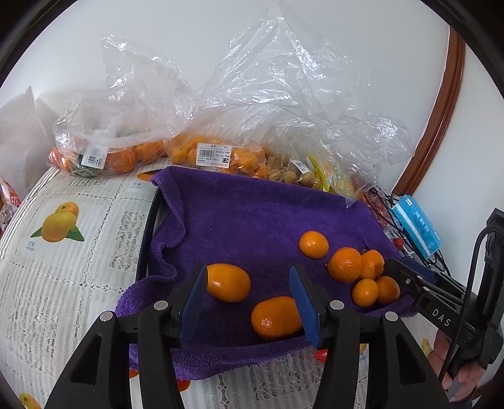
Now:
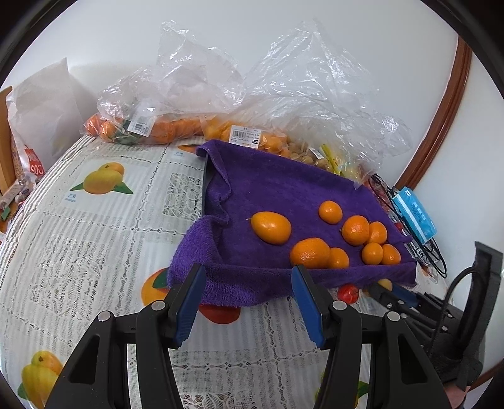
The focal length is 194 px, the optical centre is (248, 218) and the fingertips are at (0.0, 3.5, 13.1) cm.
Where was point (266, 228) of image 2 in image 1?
[217, 285]
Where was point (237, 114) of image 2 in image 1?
[202, 130]
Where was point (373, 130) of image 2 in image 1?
[366, 137]
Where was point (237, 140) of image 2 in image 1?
[205, 160]
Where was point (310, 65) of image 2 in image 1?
[274, 60]
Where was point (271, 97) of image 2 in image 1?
[231, 107]
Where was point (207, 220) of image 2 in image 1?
[138, 286]
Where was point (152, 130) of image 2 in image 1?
[107, 161]
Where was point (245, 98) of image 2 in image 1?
[199, 113]
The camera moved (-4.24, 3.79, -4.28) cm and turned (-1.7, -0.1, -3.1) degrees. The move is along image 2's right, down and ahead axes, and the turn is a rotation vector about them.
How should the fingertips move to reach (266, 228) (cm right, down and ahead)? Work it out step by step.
In image 1: (217, 285)
Lens distortion: small
Without the rotation = (217, 285) rotated by (1.7, 0.1, 3.1) degrees = (214, 277)
Shift in x = 214 - 266 = -52 px
Pixels from centre = 214 - 248 = -34 px
Depth = (focal length · move right - pixels from centre · move ahead) / shift = (194 · (-4.24) - (-34) · (-4.28)) / (-52) = (-822.56 - 145.52) / (-52) = -968.08 / (-52) = 18.6 cm
Right of the camera = (x - centre x) · depth / focal length = (266 - 248) · 18.6 / 194 = 1.7 cm
Down from the camera = (y - centre y) · depth / focal length = (228 - 218) · 18.6 / 194 = 1.0 cm
Offset = (right, down, depth) - fingertips = (1.7, 1.0, 18.6) - (0.0, 3.5, 13.1) = (1.7, -2.5, 5.5) cm
Between the fingers? no
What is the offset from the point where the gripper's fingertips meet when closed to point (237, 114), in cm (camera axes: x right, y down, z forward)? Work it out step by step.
In image 1: (202, 130)
Lens distortion: too large to triangulate
Depth by eye ≈ 29.1 cm
Right of the camera ≈ -1.9 cm
Down from the camera ≈ -17.4 cm
Offset = (right, down, depth) - fingertips = (-1.9, -17.4, 29.1) - (0.0, 3.5, 13.1) = (-1.9, -20.9, 16.0) cm
Between the fingers? no
